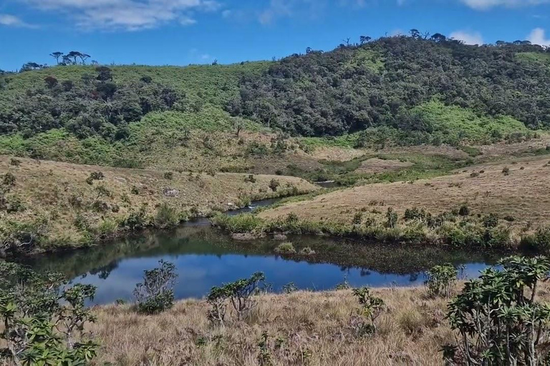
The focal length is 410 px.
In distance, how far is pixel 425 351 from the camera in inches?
284

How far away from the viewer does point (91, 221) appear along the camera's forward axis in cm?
4222

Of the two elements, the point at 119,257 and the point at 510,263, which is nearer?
the point at 510,263

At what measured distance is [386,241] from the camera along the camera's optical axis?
3575 cm

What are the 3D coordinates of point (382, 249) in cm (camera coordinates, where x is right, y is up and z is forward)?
(884, -549, 3362)

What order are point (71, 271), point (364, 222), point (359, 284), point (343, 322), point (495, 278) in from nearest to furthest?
1. point (495, 278)
2. point (343, 322)
3. point (359, 284)
4. point (71, 271)
5. point (364, 222)

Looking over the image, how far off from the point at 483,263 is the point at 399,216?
33.0ft

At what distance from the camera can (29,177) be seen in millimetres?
43656

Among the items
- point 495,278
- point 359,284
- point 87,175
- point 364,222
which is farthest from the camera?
point 87,175

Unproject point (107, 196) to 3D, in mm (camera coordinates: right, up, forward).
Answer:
(-19216, -1605, 47094)

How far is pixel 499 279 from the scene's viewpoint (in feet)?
18.7

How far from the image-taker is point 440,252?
31.4 meters

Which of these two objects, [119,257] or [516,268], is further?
[119,257]

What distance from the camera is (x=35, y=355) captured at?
15.7 feet

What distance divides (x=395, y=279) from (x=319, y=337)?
1906cm

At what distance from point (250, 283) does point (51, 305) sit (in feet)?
19.4

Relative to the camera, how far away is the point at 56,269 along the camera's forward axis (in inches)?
1235

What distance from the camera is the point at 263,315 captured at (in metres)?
12.8

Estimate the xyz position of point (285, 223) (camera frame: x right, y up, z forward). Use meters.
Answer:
(1.07, -4.17, 42.22)

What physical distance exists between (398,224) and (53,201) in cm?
3425

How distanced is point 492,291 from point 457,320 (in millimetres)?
740

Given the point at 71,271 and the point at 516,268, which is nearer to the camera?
the point at 516,268

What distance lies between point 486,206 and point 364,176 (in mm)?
38181
